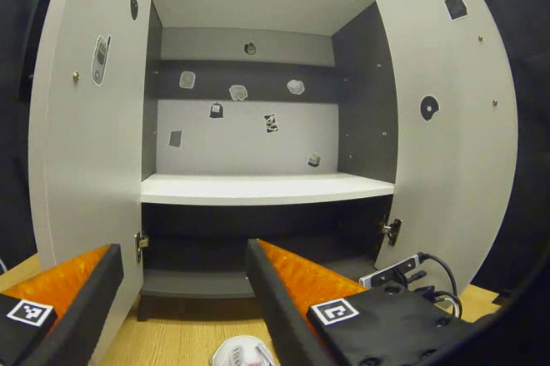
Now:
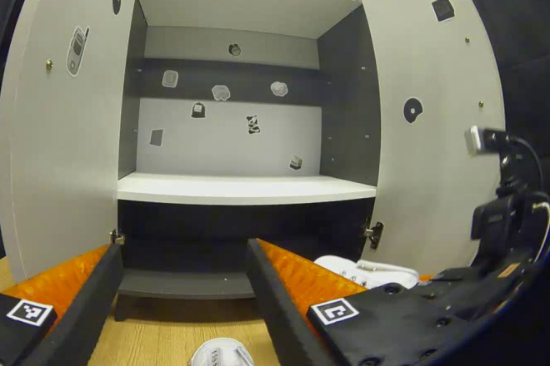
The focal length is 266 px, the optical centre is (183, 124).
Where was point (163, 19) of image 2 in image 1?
[178, 20]
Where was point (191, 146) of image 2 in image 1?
[210, 147]
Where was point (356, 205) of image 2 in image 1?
[374, 203]
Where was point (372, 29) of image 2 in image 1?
[387, 27]
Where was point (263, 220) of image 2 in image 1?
[283, 219]
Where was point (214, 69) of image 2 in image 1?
[231, 69]
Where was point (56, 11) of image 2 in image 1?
[78, 21]
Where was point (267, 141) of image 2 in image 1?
[285, 140]
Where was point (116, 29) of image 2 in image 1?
[135, 34]
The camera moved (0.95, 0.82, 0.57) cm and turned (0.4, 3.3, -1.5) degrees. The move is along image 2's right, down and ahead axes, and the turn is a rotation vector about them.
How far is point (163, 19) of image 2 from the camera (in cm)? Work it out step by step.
Match in image 1: (178, 20)
Lens distortion: too large to triangulate
Depth by eye ≈ 67.1 cm
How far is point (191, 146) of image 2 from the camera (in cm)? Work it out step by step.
Match in image 1: (210, 147)
Lens distortion: small
With the camera's turn undone = (210, 147) rotated by (-0.4, -3.3, 1.5) degrees = (194, 149)
Parallax in x = 194 - 191 = 3 px, too small to triangulate
Depth by eye ≈ 69.7 cm
